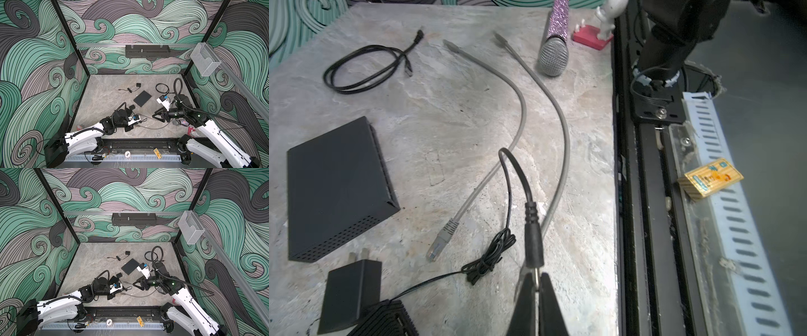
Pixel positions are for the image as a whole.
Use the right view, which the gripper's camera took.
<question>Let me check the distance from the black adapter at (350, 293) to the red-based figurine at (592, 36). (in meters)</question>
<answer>approx 0.503 m</answer>
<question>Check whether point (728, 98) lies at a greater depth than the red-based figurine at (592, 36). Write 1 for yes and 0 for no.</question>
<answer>0</answer>
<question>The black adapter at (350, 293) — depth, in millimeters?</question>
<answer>173 mm or so.</answer>
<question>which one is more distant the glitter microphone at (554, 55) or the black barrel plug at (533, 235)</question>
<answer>The glitter microphone is more distant.</answer>
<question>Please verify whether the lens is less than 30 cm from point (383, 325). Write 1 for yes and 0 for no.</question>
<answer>1</answer>
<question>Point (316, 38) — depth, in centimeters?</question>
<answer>Looks like 45.5 cm.</answer>
